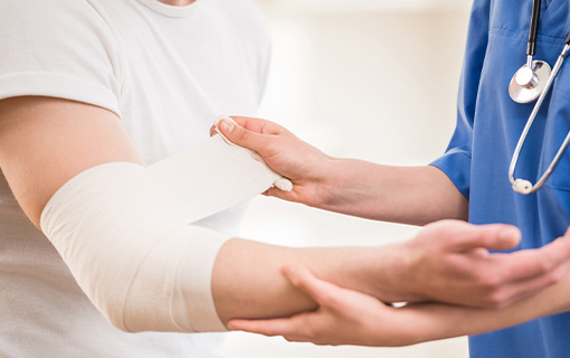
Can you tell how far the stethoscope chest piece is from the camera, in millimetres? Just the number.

893

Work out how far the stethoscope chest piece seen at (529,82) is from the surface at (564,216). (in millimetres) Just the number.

129

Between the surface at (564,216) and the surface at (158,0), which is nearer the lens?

surface at (564,216)

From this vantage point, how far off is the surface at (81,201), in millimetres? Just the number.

783

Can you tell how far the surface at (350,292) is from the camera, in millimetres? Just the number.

749

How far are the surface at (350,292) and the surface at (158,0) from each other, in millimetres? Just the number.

432

